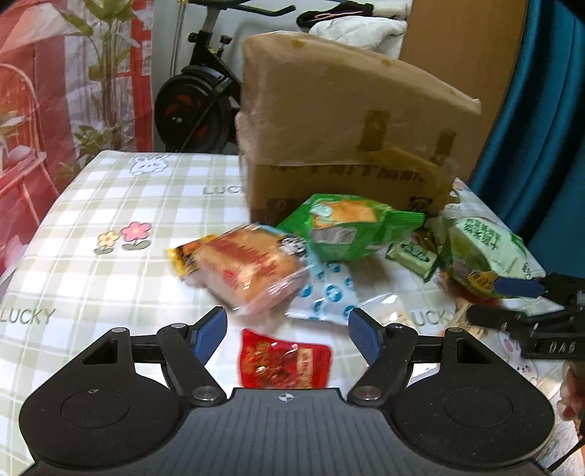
Question: Not the pixel distance, the real one: how far is the red sachet at column 283, row 361 from the bright green pack at column 347, row 227, in centimetres?
Answer: 13

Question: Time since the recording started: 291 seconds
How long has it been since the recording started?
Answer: It has been 291 seconds since the recording started.

Question: How much distance lies between the cardboard box at column 347, row 121 and the blue-dotted wrapper at column 329, row 293, point to point, in centimetres?
Answer: 17

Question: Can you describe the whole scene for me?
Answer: Several colourful packets are spread over a table with a white patterned cover, in front of a large brown box. Black gripper parts reach in from the bottom and the right edge. An exercise bike and a curtain can be seen in the background.

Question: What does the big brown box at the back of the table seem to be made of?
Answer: It seems to be made of cardboard.

Question: How far is the red sachet at column 283, row 361 from where the picture was taken, in centimetres?
Answer: 22

Question: How far does the bright green pack at column 347, row 227 lie from the point of view of this shot, in centimetres?
Answer: 24

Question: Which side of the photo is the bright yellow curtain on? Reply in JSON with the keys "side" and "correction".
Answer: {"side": "right", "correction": "The curtain is blue, not yellow."}

